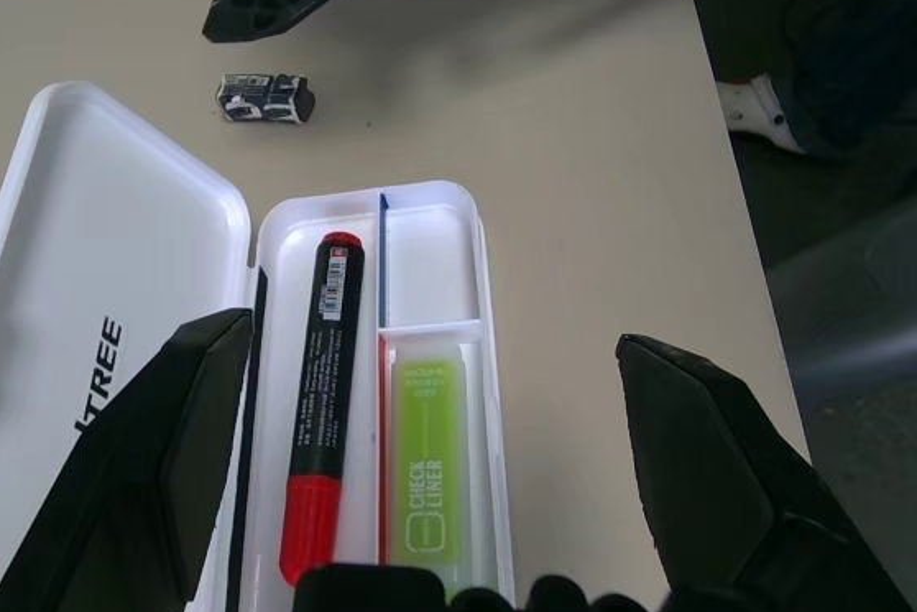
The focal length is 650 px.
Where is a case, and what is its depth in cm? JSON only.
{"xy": [115, 231], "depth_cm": 20.1}
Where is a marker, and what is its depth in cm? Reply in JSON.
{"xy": [319, 433], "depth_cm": 20.6}
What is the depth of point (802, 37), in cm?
124.4
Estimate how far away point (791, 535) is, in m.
0.075
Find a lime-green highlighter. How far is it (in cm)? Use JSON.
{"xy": [429, 514], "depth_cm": 19.0}
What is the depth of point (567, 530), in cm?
19.6
